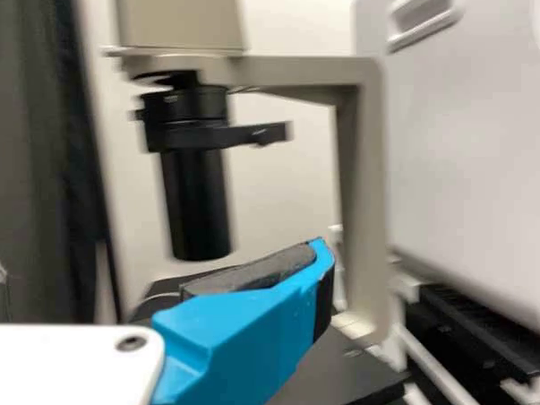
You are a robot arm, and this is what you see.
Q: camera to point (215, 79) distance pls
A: Depth: 0.229 meters.
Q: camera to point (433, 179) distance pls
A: Depth: 0.402 meters.
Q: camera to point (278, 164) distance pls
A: Depth: 1.048 meters.
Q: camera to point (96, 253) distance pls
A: Depth: 0.948 meters.
